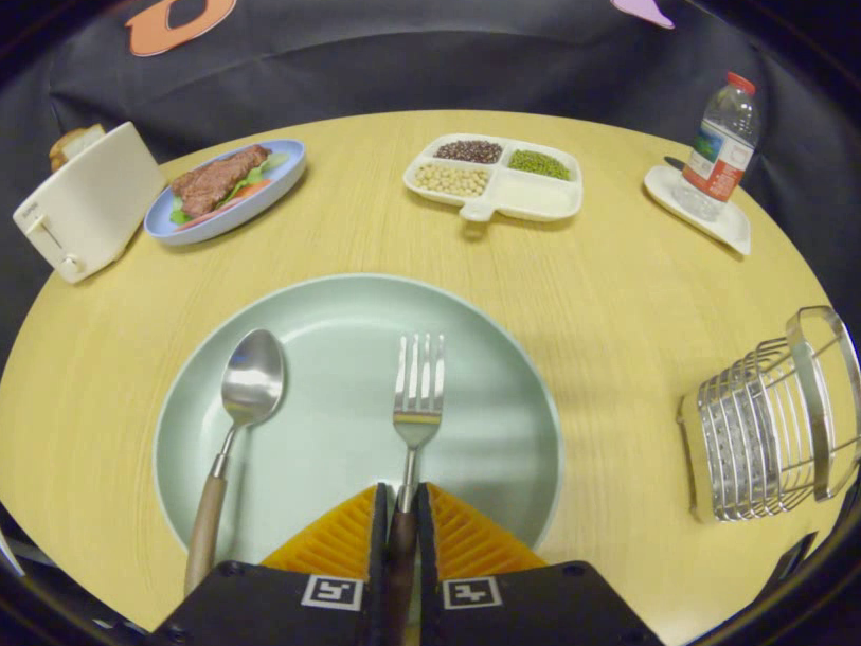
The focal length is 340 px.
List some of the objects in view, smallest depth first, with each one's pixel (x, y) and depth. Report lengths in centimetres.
1. light green plate: [497, 447], 14.7 cm
2. silver spoon: [253, 378], 16.8 cm
3. white divided tray: [508, 192], 25.2 cm
4. cooked steak: [199, 190], 27.9 cm
5. blue oval plate: [289, 155], 32.0 cm

